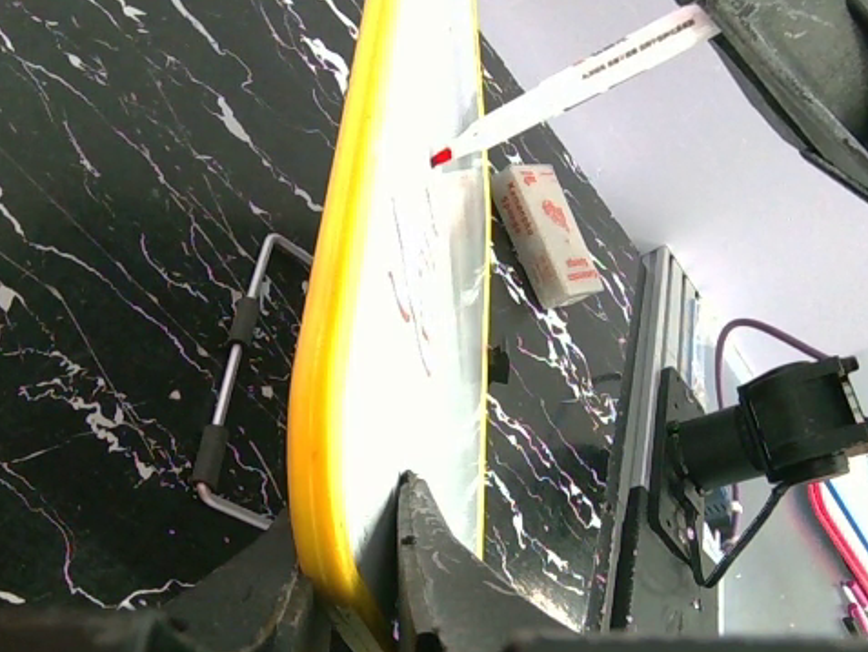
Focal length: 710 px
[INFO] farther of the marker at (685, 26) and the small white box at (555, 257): small white box
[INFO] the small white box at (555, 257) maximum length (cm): 11.7
